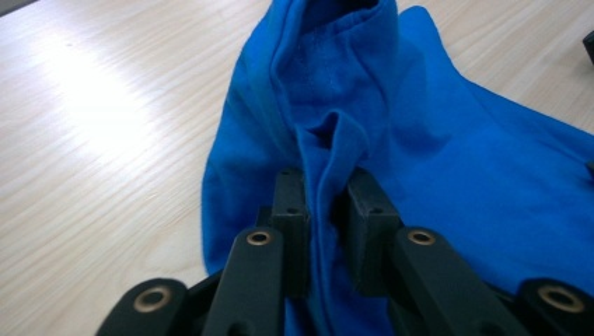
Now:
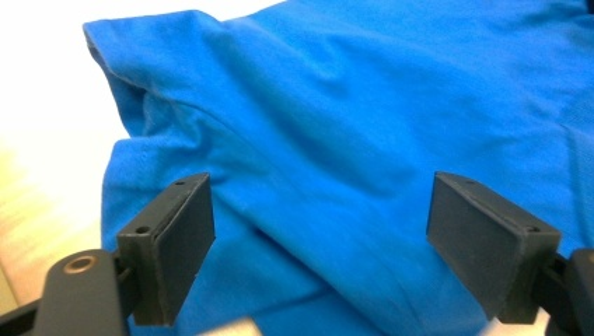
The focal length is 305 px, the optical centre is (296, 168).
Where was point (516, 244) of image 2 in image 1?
on the gripper
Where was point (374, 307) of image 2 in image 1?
out of view
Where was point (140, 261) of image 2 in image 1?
on the gripper
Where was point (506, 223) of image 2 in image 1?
on the gripper
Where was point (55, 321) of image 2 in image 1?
on the gripper
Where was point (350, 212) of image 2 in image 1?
out of view
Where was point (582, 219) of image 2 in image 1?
out of view
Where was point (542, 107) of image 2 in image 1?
out of view
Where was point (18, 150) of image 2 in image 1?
out of view
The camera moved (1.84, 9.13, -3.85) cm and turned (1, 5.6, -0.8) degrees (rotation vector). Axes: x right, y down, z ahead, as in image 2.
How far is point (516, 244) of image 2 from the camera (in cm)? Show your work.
In image 1: it moves with the camera, so can't triangulate
Estimated depth ≈ 6.2 cm
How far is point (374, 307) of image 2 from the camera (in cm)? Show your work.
In image 1: out of view, so can't triangulate
Estimated depth ≈ 9.1 cm
